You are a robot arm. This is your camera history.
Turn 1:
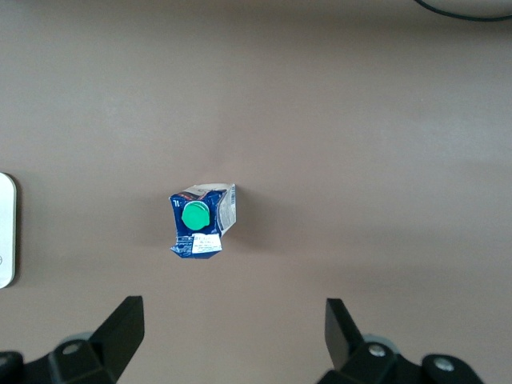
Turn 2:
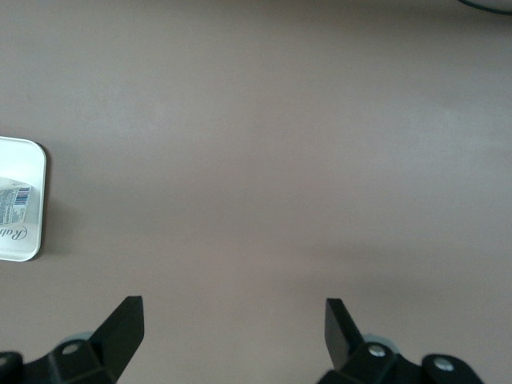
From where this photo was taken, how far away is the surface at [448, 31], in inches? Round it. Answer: 22 in.
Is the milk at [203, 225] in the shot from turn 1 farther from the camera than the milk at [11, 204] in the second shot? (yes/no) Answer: No.
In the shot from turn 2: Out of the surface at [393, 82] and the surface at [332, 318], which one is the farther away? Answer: The surface at [393, 82].
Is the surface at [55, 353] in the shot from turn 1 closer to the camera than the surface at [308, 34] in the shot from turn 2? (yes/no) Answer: Yes.
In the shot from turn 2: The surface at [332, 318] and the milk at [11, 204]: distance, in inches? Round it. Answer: 24 in.
